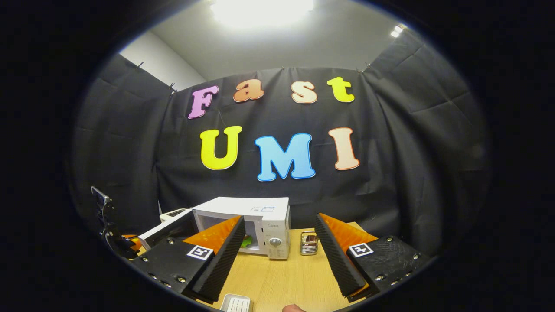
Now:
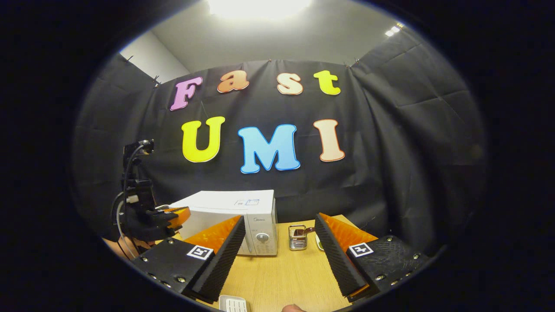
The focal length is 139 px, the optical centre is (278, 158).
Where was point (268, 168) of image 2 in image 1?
[284, 176]
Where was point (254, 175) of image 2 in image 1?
[270, 183]
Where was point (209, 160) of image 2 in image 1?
[227, 167]
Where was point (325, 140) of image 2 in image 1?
[340, 148]
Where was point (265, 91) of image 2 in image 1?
[280, 100]
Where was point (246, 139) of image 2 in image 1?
[262, 148]
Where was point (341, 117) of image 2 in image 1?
[355, 125]
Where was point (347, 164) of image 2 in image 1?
[361, 172]
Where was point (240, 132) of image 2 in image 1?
[257, 142]
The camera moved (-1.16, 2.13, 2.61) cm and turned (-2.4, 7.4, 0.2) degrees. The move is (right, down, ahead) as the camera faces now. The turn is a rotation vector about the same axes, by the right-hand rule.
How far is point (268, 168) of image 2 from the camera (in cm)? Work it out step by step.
Same point in image 1: (284, 176)
Lens distortion: small
Without the rotation = (284, 176) rotated by (2.4, -7.4, -0.2) degrees = (266, 170)
Disparity in x = 266 - 268 = -2 px, too small to triangulate
Depth: about 77.0 cm
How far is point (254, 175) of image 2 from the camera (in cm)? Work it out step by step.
Same point in image 1: (270, 183)
Lens distortion: small
Without the rotation = (270, 183) rotated by (2.4, -7.4, -0.2) degrees = (252, 177)
Disparity in x = 252 - 254 = -2 px, too small to triangulate
Depth: about 76.3 cm
